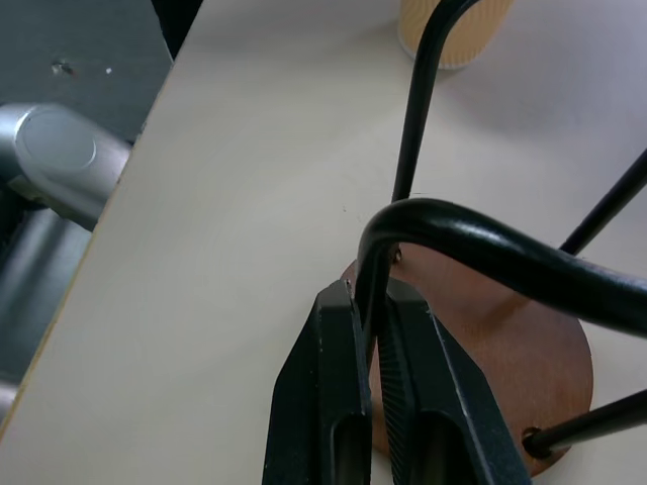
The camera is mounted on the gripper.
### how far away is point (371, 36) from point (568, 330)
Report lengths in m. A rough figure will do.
0.20 m

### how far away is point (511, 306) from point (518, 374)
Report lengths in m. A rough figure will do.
0.03 m

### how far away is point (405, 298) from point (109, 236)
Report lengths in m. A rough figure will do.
0.16 m

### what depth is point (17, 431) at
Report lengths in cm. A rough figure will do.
16 cm

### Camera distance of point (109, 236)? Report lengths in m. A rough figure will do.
0.19 m

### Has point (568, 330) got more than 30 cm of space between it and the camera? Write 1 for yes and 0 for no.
0

